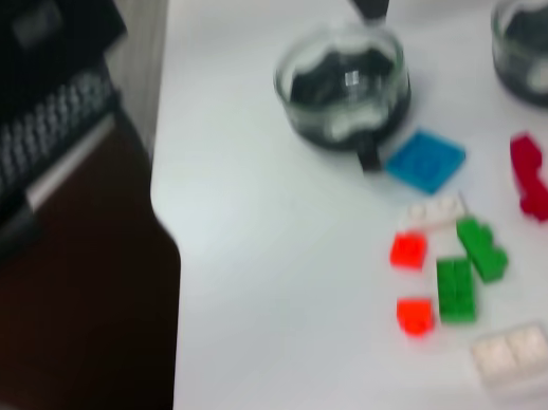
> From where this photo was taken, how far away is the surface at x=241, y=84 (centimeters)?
44.7 centimeters
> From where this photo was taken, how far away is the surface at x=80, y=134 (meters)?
0.742 meters
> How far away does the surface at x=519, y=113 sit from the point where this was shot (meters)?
0.357 meters
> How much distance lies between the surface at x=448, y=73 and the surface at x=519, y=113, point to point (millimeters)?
55 millimeters
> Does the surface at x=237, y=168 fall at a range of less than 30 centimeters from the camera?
no
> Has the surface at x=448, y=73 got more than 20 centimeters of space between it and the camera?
yes
